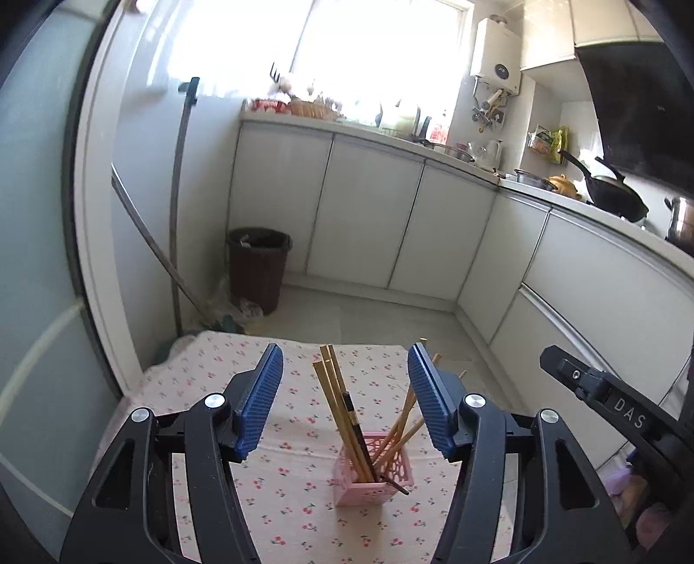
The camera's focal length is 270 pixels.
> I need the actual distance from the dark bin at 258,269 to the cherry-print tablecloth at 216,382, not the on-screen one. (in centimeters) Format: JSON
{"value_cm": 56.5}
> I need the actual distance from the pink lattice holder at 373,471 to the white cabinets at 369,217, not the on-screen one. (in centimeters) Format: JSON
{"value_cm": 102.0}
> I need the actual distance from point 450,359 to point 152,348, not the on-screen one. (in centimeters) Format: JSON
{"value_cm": 110.6}
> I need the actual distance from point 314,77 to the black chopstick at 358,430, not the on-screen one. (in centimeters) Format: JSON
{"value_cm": 182.3}
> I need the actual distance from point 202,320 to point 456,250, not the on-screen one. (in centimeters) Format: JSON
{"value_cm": 116.3}
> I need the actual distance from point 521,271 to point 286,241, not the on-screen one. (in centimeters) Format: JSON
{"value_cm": 94.2}
